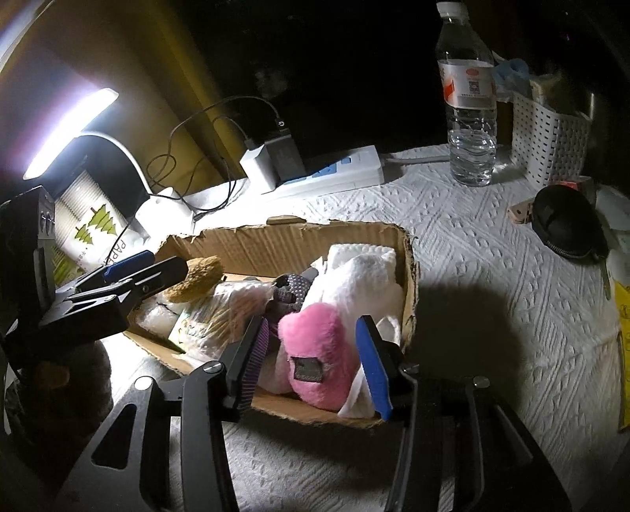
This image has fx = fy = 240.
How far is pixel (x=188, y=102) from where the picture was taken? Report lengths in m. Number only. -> 0.392
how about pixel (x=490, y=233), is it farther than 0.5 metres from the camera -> no
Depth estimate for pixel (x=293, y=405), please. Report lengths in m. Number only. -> 0.133
